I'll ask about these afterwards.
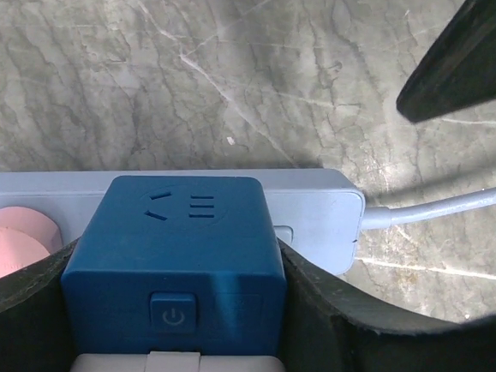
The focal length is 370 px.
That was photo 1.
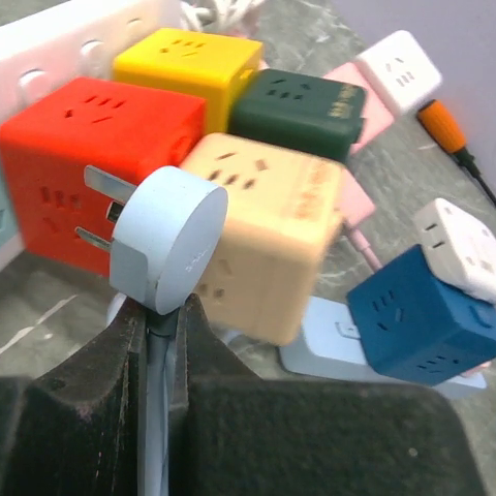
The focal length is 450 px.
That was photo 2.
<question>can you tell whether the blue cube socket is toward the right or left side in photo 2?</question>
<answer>right</answer>
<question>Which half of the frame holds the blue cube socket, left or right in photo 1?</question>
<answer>left</answer>
